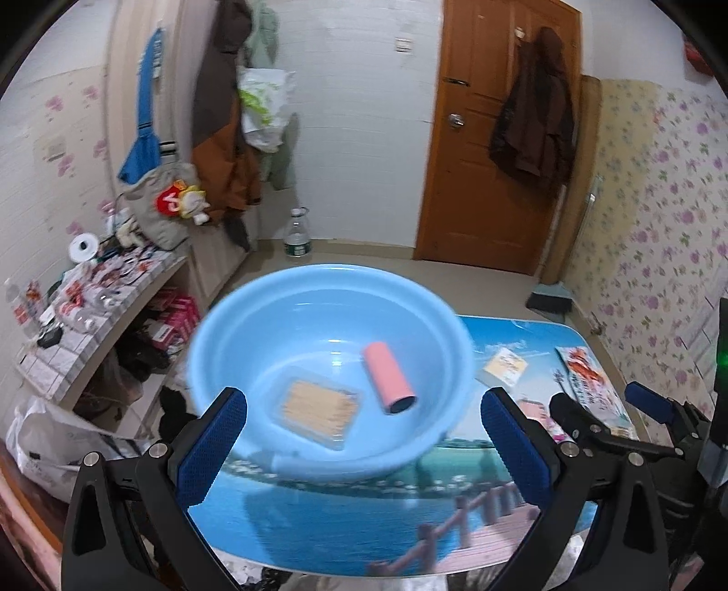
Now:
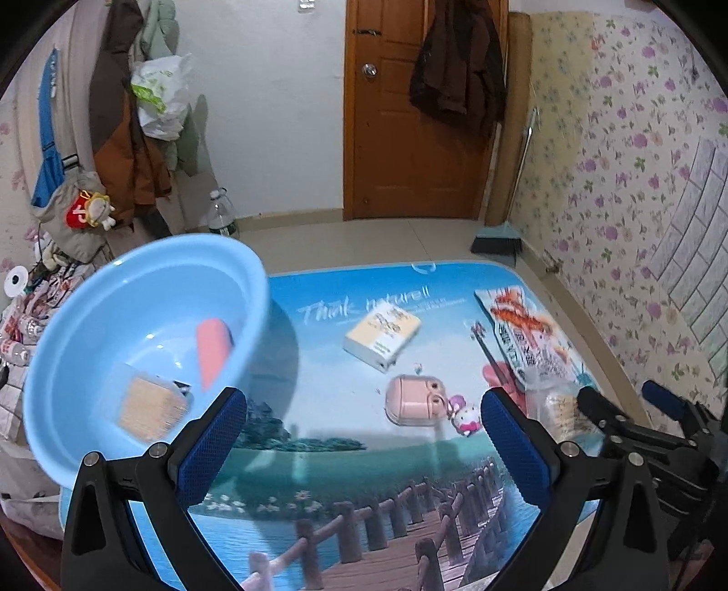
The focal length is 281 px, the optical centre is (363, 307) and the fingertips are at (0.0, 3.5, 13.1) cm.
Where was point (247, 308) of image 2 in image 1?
[443, 343]
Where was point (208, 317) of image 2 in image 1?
[372, 340]
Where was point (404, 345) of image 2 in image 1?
[519, 379]
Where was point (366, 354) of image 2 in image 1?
[496, 383]
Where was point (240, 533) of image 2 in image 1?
[411, 510]
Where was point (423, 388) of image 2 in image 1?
[536, 409]
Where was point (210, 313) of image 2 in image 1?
[373, 337]
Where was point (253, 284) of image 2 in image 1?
[454, 327]
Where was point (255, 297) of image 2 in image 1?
[461, 337]
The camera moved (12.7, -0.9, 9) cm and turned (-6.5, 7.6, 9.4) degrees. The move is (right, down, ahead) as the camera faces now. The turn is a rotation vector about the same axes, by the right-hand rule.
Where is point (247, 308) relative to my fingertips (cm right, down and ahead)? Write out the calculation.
Same point in image 1: (443, 343)
Lens distortion: small
Without the rotation = (443, 343) rotated by (6.5, -7.6, -9.4) degrees = (406, 300)
Shift in x = 406 - 247 = 159 px
Pixels from centre = 406 - 363 = 43 px
Depth = (focal length * move right - pixels from centre * move ahead) / shift = (281 * 12.7 - 43 * 9) / 159 = (3568.7 - 387) / 159 = 3181.7 / 159 = 20.0 cm
Right of the camera: about -8.8 cm
Down from the camera: about 0.1 cm
Offset = (right, down, depth) - fingertips = (-8.8, 0.1, 20.0) - (0.0, 3.5, 13.1) = (-8.8, -3.4, 6.9) cm
If I closed now, would that point be between the fingertips? no
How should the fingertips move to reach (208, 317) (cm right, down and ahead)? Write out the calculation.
Same point in image 1: (372, 340)
Lens distortion: too large to triangulate
Depth by eye: about 25.6 cm
Right of the camera: about -15.9 cm
Down from the camera: about 0.9 cm
Offset = (right, down, depth) - fingertips = (-15.9, 0.9, 25.6) - (0.0, 3.5, 13.1) = (-15.9, -2.6, 12.5) cm
If I closed now, would that point be between the fingertips? no
